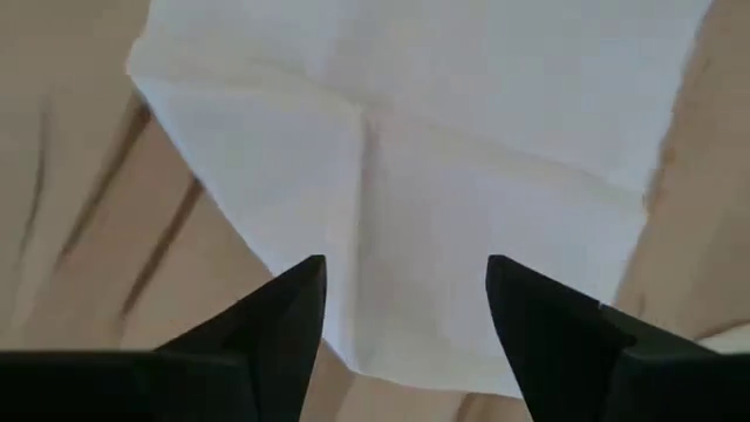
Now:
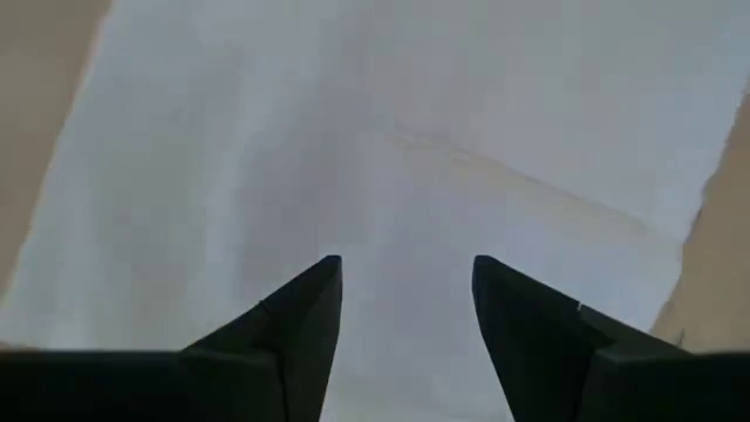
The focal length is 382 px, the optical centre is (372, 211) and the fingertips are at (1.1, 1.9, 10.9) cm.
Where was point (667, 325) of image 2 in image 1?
[629, 291]
